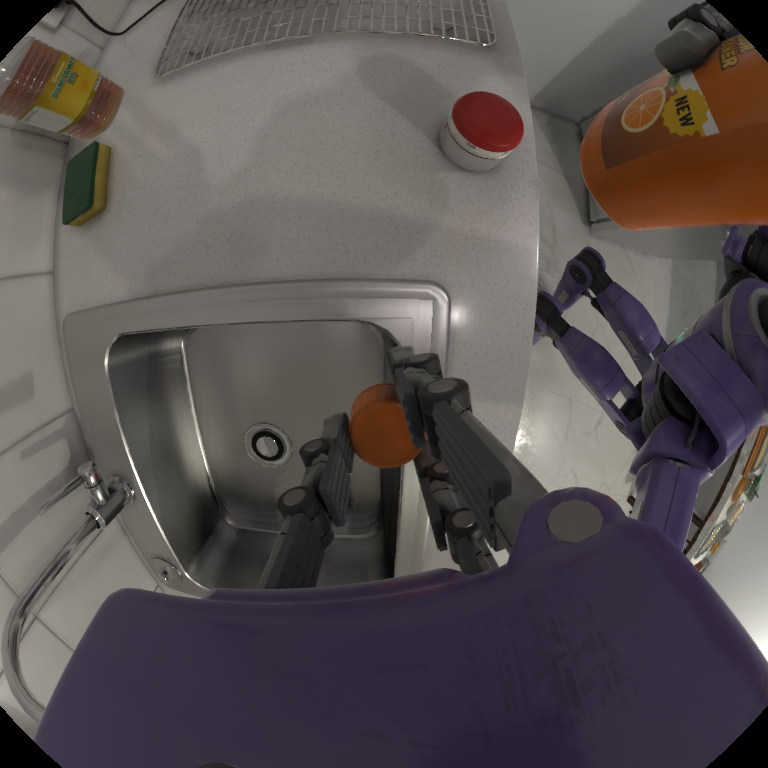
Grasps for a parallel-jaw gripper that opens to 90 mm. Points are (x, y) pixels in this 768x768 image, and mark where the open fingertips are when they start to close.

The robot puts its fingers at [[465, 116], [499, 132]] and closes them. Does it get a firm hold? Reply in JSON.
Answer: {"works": false, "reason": "too_narrow"}

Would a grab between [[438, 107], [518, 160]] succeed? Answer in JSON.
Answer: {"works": true}

